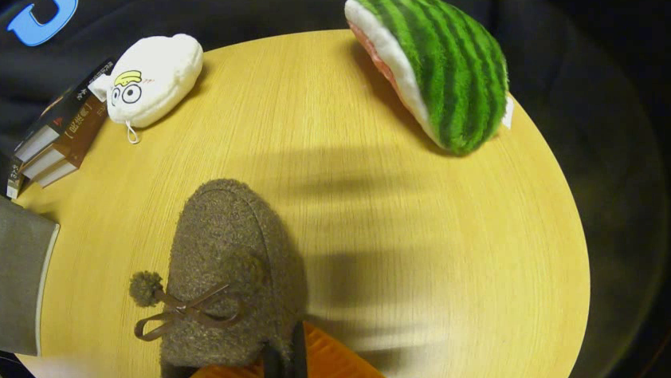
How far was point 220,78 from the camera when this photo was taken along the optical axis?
0.353 m

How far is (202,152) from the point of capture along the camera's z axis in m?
0.261

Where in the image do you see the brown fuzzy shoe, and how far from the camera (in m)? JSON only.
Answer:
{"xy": [230, 277], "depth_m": 0.111}

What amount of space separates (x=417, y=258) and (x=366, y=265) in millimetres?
38

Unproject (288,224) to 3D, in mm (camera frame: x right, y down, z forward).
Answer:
(-36, 32, 201)

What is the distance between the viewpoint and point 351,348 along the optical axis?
14.4cm

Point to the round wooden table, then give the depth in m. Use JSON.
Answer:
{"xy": [449, 259], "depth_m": 0.174}

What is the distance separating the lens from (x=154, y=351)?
0.142m

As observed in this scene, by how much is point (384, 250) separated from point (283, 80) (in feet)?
0.909

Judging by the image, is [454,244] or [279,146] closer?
[454,244]

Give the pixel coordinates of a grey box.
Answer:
(2, 277)

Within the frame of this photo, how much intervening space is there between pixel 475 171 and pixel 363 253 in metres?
0.134

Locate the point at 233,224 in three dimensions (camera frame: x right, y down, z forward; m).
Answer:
(-0.055, 0.022, 0.134)

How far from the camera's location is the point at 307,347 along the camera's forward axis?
0.331ft

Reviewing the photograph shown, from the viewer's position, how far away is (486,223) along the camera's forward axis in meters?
0.186

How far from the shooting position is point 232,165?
9.57 inches

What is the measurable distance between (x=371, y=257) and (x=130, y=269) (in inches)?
9.12

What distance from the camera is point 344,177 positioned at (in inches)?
8.72

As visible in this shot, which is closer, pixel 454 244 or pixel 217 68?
pixel 454 244

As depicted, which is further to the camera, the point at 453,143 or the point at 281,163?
the point at 281,163
